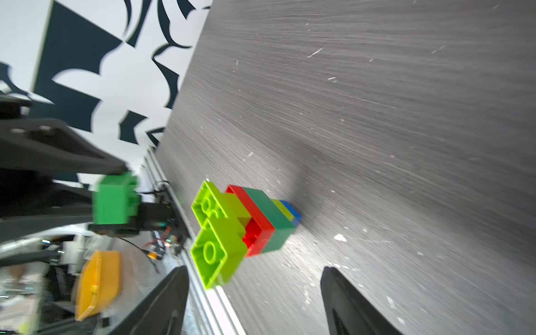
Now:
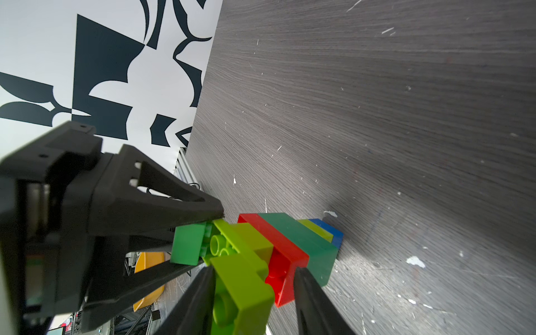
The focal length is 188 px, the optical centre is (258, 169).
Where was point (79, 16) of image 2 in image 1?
[55, 3]
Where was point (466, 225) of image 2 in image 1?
[368, 211]
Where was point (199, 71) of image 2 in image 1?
[177, 75]
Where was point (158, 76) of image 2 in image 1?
[134, 74]
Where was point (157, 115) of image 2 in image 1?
[128, 112]
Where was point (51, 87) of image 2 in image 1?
[7, 67]
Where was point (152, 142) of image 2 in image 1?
[120, 138]
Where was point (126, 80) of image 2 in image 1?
[98, 72]
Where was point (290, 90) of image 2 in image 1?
[262, 108]
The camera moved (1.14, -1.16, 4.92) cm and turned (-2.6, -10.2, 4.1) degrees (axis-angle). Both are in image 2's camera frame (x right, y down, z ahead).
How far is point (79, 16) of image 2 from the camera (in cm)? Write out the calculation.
Match in image 1: (55, 3)
Lens distortion: small, but non-square pixels can throw off triangulation
Depth by eye ~ 44.4 cm
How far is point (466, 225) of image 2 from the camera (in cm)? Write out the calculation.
Match in image 1: (368, 211)
Lens distortion: small
Without the rotation = (368, 211) rotated by (2.6, 10.2, -4.1) degrees = (420, 197)
Parallax in x = 420 - 466 = -46 px
Pixels from centre = 420 - 258 = 162 px
Depth = (focal length * move right - pixels from centre * move ahead) / parallax = (188 * 1.14 - 162 * 4.92) / (-46) = (214.32 - 797.04) / (-46) = -582.72 / (-46) = 12.7 cm
